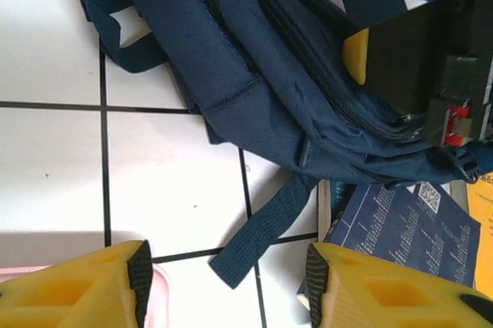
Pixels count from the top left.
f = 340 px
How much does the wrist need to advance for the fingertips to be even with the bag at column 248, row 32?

Looks like 13.0 cm.

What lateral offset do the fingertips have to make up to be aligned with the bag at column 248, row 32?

It's 1.2 cm to the right.

